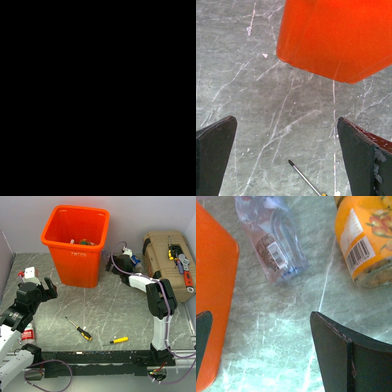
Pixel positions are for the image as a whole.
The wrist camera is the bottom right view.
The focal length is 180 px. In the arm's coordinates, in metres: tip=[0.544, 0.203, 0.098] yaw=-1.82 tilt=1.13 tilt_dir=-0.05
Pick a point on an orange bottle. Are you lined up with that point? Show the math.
Orange bottle: at (381, 240)
Going straight down, the gripper lands at: (288, 321)
Error right in the picture: about 0.098 m
Error up in the picture: about 0.058 m
Picture right, in the arm's axes = (cos(yaw), sin(yaw)) = (cos(-1.82), sin(-1.82)) = (-0.247, -0.969)
Picture up, in the arm's axes = (-sin(yaw), cos(yaw)) = (0.969, -0.247)
Move = error right * picture right + error up * picture up = 0.098 * (-0.247, -0.969) + 0.058 * (0.969, -0.247) = (0.032, -0.109) m
New position = tip + move = (0.544, 0.203) + (0.032, -0.109) = (0.576, 0.094) m
Distance to move = sqrt(0.032^2 + (-0.109)^2) = 0.114 m
Lined up (within 0.02 m)? 0.114 >= 0.02, so no
